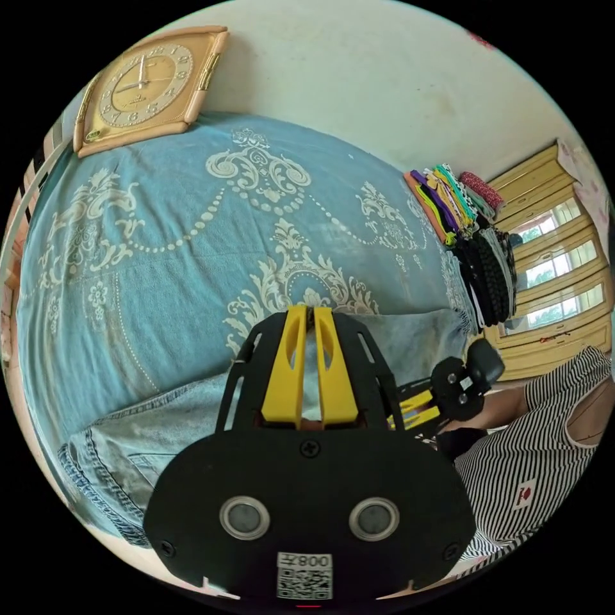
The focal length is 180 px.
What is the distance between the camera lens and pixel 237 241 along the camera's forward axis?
0.246 meters

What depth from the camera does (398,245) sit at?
46.2 centimetres

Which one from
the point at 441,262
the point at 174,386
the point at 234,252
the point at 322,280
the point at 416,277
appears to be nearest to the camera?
the point at 174,386

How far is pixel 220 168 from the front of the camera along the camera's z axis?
253 mm

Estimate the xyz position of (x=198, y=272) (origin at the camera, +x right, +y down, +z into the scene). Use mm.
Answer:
(-151, -54, 211)

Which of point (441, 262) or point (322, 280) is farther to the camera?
point (441, 262)

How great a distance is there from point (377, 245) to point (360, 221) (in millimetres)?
73

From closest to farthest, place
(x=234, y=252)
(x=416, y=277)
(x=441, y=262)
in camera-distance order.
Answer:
(x=234, y=252) → (x=416, y=277) → (x=441, y=262)

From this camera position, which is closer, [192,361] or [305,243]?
[192,361]

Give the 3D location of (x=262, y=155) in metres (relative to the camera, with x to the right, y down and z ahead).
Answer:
(-0.110, -0.352, 0.305)

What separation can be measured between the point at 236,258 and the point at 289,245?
9.2cm

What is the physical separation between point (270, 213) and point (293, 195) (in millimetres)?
80

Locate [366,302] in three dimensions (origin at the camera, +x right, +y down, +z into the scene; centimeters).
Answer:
(10.6, -2.0, 34.3)

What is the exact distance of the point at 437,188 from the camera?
0.648m

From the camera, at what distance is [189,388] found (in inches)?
6.92

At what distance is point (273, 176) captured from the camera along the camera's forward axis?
306 millimetres

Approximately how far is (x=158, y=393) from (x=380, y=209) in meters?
0.645

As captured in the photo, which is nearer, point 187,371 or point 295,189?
point 187,371

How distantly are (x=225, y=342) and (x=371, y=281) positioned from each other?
299 millimetres

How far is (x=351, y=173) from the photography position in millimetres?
444

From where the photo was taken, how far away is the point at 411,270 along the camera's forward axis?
18.40 inches

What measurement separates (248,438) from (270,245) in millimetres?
273

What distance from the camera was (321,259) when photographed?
31.5 cm
